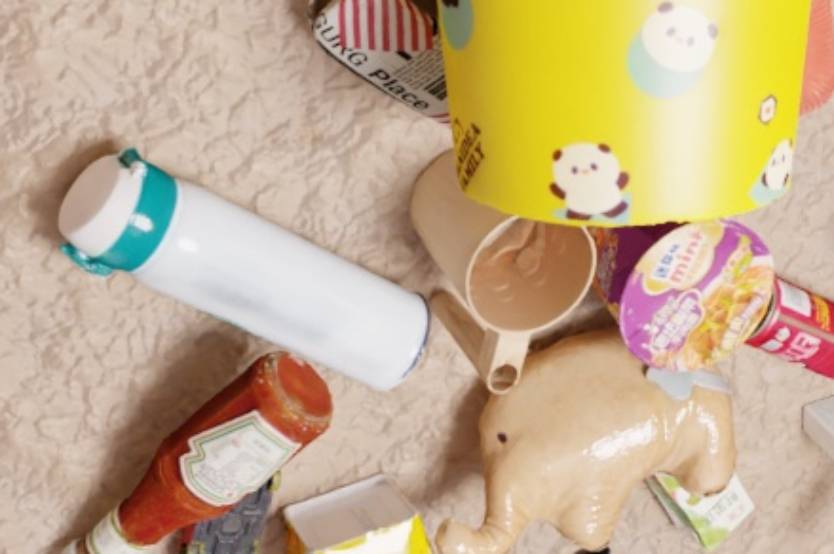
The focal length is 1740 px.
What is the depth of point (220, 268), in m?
0.982
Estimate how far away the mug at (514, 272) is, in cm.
107.3
